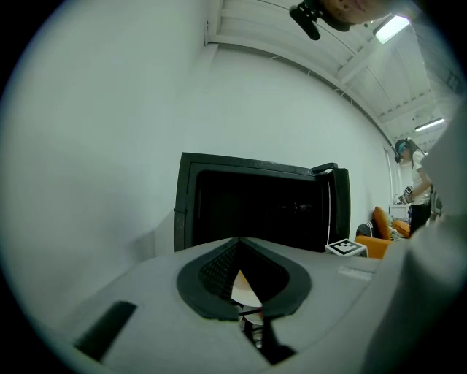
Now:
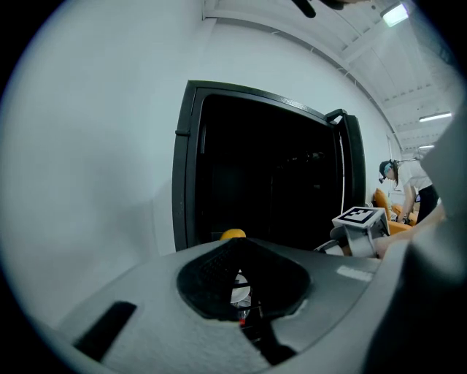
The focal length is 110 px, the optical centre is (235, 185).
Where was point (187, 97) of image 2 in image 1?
[182, 173]
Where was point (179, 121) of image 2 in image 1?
[177, 198]
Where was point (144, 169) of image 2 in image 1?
[146, 203]
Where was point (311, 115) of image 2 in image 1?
[299, 175]
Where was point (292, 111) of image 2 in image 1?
[280, 177]
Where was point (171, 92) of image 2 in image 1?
[173, 125]
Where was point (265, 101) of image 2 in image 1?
[254, 172]
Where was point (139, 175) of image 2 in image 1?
[142, 210]
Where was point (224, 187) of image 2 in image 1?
[220, 224]
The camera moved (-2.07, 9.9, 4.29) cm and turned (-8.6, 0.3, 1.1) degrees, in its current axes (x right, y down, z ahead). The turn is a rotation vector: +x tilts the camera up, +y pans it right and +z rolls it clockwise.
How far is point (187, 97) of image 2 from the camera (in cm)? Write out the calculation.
Same point in image 1: (182, 173)
Lens distortion: too large to triangulate
Estimated depth: about 14.9 cm
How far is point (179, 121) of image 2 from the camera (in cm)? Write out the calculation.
Same point in image 1: (177, 198)
Lens distortion: too large to triangulate
Estimated depth: about 14.8 cm
